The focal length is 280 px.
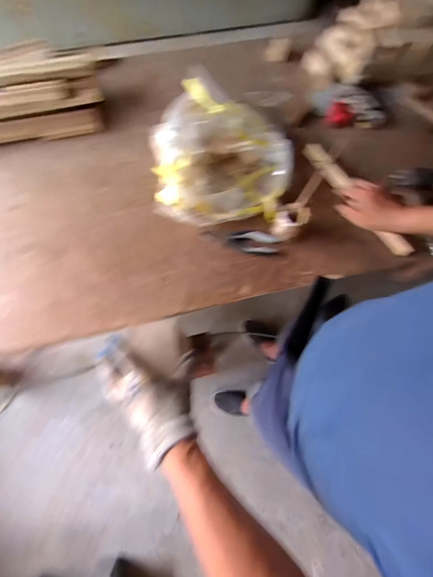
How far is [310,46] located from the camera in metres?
0.806

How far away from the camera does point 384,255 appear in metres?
0.719

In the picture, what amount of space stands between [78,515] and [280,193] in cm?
147.3

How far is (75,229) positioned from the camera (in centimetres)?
72.8

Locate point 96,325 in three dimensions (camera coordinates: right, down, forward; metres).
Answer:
(-0.293, 0.089, 0.674)

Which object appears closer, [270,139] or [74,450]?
[270,139]

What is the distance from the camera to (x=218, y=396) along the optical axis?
125.6 centimetres

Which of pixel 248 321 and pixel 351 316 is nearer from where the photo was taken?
pixel 351 316

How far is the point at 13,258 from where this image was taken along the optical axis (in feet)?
2.264

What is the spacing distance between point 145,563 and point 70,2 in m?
2.514

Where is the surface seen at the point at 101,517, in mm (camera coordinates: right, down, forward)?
(-486, 965, 1167)

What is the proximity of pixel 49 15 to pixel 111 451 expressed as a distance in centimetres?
204.7

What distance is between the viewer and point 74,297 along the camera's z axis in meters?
0.673

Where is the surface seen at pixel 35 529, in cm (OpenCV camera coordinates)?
(-72.1, 95.9, 110.1)

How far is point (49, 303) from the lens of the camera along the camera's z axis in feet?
2.190

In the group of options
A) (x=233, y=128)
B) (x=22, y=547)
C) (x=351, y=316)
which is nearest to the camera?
(x=351, y=316)

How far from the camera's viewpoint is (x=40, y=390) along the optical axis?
1.327m

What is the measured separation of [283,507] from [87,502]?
2.746 feet

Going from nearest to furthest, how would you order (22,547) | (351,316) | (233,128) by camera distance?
(351,316)
(233,128)
(22,547)

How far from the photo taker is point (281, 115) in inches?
30.46

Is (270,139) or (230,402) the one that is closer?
(270,139)

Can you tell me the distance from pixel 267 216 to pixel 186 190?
216 mm

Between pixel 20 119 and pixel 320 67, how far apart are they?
83.1cm
